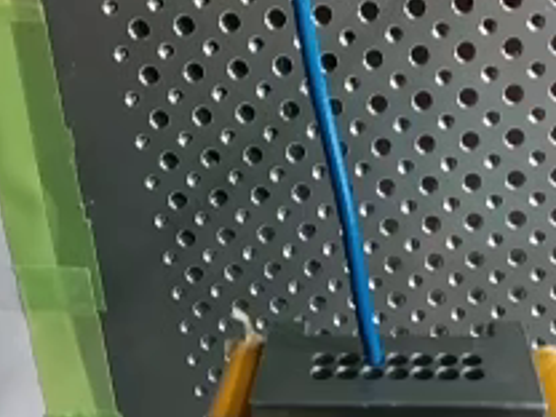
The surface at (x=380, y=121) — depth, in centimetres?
36.1 centimetres
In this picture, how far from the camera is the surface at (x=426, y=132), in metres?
0.359 metres
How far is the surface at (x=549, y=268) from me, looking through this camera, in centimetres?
37.4 centimetres
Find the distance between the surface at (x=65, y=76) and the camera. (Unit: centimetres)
38.0 centimetres
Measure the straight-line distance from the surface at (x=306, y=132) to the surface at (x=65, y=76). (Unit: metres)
0.109 metres
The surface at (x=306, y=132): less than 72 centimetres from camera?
yes
